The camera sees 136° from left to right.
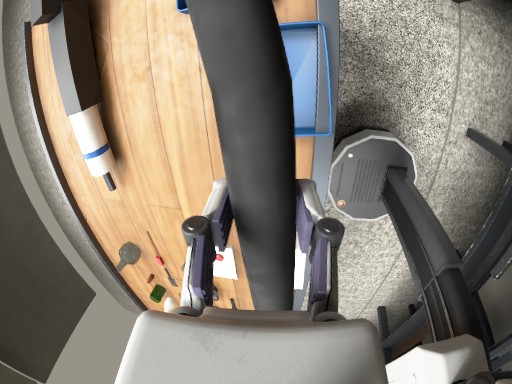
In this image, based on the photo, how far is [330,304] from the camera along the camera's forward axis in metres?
0.07

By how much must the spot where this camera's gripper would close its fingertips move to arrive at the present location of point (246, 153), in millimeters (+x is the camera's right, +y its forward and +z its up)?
(-10, -40, 26)

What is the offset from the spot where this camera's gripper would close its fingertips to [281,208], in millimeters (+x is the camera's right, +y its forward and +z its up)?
(8, -22, 0)

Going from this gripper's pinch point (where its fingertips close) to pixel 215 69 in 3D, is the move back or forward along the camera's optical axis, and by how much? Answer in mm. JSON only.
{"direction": "back", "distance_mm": 56}

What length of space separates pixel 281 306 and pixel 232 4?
0.664ft

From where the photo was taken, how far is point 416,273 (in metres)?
0.62

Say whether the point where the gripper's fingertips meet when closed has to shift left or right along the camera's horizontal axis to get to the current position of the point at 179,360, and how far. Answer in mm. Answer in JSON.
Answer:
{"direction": "left", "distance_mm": 24}

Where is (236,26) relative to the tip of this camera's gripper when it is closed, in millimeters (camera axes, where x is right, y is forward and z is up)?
(-13, -69, 74)

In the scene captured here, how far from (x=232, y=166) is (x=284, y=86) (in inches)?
1.75

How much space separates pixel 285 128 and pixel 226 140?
2.8 centimetres

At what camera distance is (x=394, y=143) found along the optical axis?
943 mm

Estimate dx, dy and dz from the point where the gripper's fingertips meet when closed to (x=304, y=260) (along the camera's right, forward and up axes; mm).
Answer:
(129, 431, -180)

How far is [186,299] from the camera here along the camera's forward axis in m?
0.07

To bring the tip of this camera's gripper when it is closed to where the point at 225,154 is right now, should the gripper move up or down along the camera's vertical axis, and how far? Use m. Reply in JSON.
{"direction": "up", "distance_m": 0.027}

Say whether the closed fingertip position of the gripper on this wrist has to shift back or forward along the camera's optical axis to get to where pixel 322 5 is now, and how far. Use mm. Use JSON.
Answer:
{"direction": "forward", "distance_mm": 129}

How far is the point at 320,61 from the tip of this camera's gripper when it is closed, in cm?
32.7

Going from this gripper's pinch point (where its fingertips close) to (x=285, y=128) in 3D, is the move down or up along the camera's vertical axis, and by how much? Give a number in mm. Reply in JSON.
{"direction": "up", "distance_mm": 37}

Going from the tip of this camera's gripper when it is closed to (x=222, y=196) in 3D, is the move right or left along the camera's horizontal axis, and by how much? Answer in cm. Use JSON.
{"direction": "left", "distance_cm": 2.5}

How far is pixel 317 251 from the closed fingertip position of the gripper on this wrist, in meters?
0.05

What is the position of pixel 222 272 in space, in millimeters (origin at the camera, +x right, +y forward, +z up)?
(-126, 769, -303)
